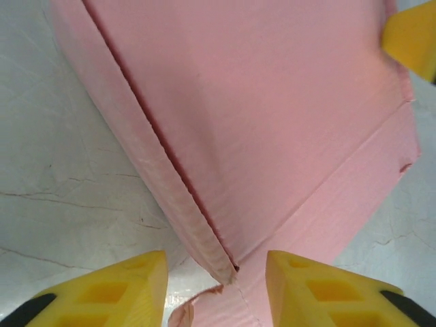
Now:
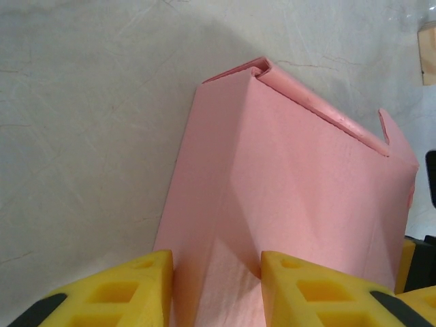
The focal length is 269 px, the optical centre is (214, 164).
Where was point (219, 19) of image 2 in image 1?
out of view
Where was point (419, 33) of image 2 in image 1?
out of view
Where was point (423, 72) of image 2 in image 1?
out of view
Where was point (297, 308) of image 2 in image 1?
on the gripper
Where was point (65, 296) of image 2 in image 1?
on the gripper
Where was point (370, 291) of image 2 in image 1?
on the gripper
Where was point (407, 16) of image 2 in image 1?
out of view
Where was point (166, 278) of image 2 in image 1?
on the gripper
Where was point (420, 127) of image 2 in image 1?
out of view
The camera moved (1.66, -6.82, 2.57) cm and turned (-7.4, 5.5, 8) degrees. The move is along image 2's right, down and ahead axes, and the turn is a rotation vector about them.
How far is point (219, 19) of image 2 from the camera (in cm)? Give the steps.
Match in image 1: out of view, so can't triangulate
Depth: about 12.3 cm
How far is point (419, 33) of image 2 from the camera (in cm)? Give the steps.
Match in image 1: out of view, so can't triangulate
Depth: about 27.1 cm
